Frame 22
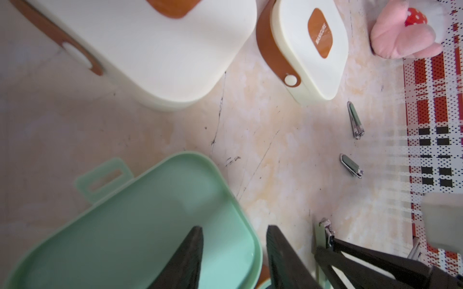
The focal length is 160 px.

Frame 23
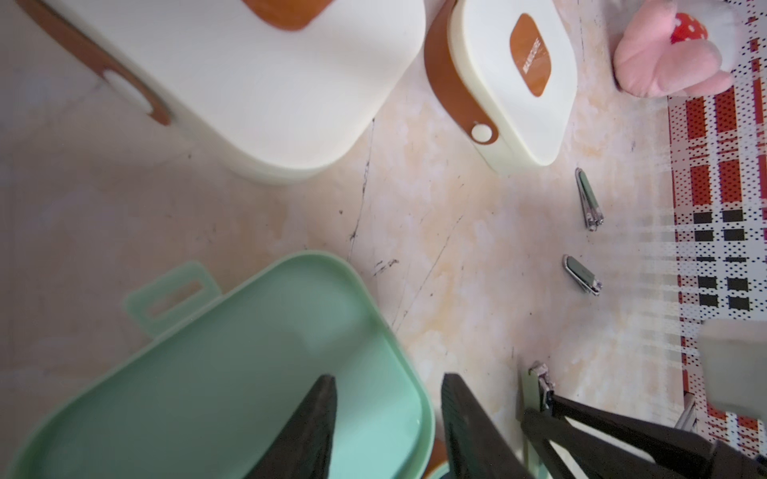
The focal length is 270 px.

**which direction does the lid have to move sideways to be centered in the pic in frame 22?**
Left

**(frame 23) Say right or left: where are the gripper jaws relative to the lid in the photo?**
Left

